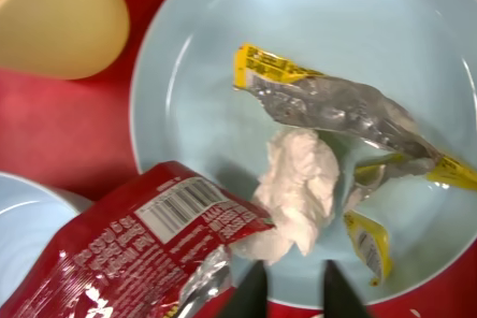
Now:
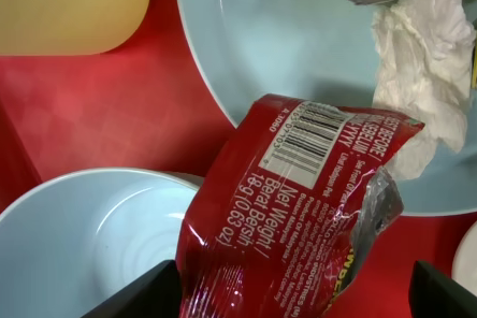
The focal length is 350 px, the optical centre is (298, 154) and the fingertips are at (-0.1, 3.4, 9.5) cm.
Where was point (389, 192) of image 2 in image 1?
[225, 267]
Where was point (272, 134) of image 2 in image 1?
[157, 192]
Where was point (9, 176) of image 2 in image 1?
out of view
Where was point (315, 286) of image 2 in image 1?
out of view
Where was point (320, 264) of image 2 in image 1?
[146, 305]
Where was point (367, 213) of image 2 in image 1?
[199, 277]
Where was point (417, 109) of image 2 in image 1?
[281, 212]
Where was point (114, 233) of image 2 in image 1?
out of view
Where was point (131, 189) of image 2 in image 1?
[32, 198]
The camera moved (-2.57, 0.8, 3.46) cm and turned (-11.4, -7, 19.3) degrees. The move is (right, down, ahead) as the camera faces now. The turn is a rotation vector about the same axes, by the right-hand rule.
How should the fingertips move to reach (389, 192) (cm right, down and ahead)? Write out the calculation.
Same point in image 1: (225, 267)
Lens distortion: small
Corrected for the turn = (225, 267) rotated by (11.4, 7, -19.3) degrees = (298, 204)
Shift in x = 298 - 389 = -91 px
Pixels from centre = 298 - 298 = 0 px
Depth = (focal length * move right - pixels from centre * move ahead) / shift = (350 * (-2.57) - 0 * 3.46) / (-91) = (-899.5 - 0) / (-91) = -899.5 / (-91) = 9.9 cm
Right of the camera = (x - centre x) * depth / focal length = (389 - 298) * 9.9 / 350 = 2.6 cm
Down from the camera = (y - centre y) * depth / focal length = (192 - 154) * 9.9 / 350 = 1.1 cm
From the fingertips = (right, down, depth) - fingertips = (2.6, 1.1, 9.9) - (-0.1, 3.4, 9.5) = (2.7, -2.3, 0.4) cm
Between the fingers? no
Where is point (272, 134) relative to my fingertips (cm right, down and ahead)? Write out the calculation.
Same point in image 1: (157, 192)
Lens distortion: small
Corrected for the turn = (157, 192) rotated by (11.4, 7, -19.3) degrees = (213, 159)
Shift in x = 213 - 272 = -59 px
Pixels from centre = 213 - 298 = -85 px
Depth = (focal length * move right - pixels from centre * move ahead) / shift = (350 * (-2.57) - (-85) * 3.46) / (-59) = (-899.5 - (-294.1)) / (-59) = -605.4 / (-59) = 10.3 cm
Right of the camera = (x - centre x) * depth / focal length = (272 - 298) * 10.3 / 350 = -0.8 cm
Down from the camera = (y - centre y) * depth / focal length = (134 - 154) * 10.3 / 350 = -0.6 cm
From the fingertips = (right, down, depth) - fingertips = (-0.8, -0.6, 10.3) - (-0.1, 3.4, 9.5) = (-0.7, -4.0, 0.8) cm
Between the fingers? no
